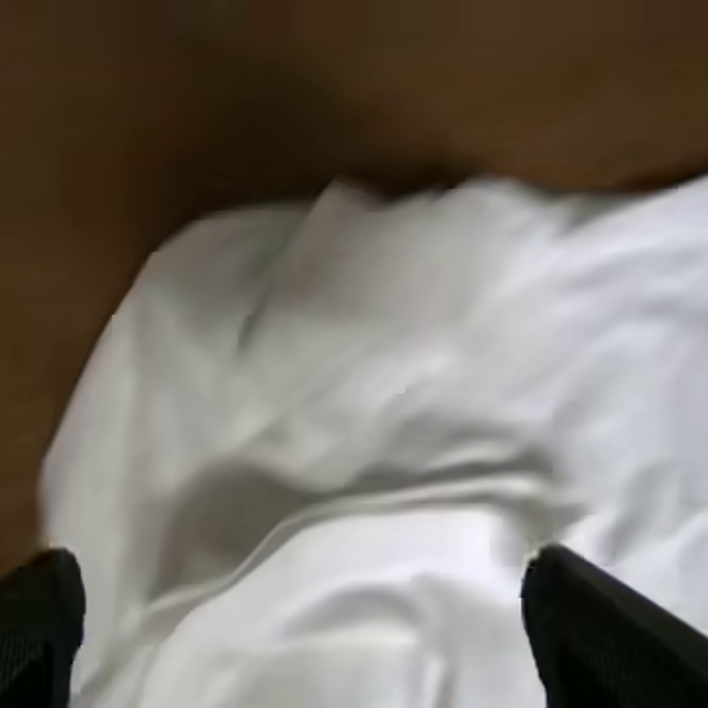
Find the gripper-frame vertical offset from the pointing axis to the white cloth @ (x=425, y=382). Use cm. You'd move 4.7 centimeters down.
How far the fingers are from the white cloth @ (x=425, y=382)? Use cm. 16.3 centimeters away.
